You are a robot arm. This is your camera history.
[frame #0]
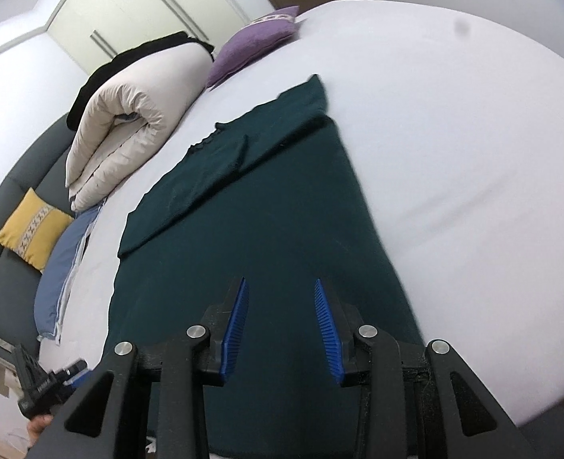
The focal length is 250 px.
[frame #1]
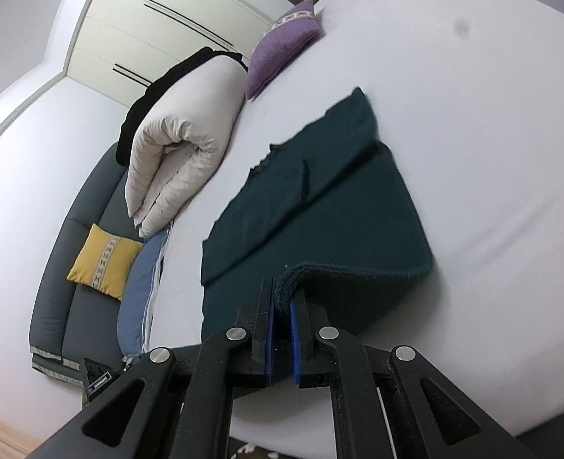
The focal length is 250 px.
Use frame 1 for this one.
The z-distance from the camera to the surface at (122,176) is 1774 millimetres.
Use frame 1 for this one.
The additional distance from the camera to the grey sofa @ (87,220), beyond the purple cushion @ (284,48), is 738 millimetres.
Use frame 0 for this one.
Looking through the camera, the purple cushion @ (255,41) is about 701 millimetres away.
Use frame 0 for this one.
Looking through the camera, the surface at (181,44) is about 966 millimetres away.
